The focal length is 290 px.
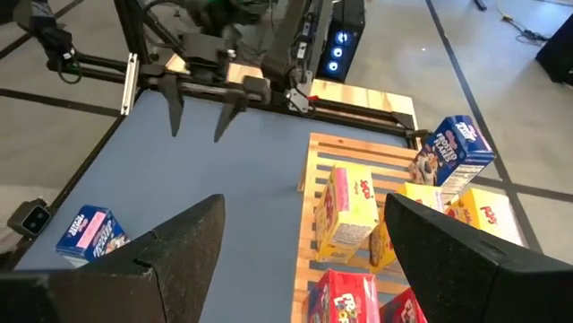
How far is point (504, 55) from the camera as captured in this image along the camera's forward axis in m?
3.015

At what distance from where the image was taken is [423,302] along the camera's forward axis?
83mm

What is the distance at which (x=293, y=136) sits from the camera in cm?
75.1

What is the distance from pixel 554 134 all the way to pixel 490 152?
268.1 centimetres

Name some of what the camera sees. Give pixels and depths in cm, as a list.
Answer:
- yellow boxes (353, 205): 30.0 cm

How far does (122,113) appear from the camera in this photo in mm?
728

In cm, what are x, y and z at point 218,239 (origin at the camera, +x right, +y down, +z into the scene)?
(-2.2, 2.7, 9.8)

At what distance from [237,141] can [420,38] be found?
304.2 cm

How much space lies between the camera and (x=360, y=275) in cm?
25.5

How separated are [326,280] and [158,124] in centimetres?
61.1

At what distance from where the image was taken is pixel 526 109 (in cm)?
245.1

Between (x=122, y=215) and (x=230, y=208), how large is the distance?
0.688 feet

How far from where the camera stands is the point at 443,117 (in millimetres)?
2262

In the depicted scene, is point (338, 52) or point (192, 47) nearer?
point (192, 47)

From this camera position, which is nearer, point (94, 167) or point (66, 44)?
point (94, 167)

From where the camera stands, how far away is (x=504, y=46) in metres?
3.145

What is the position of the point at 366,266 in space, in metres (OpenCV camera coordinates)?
(0.109, 0.141, 0.383)

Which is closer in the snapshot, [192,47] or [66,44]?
[192,47]
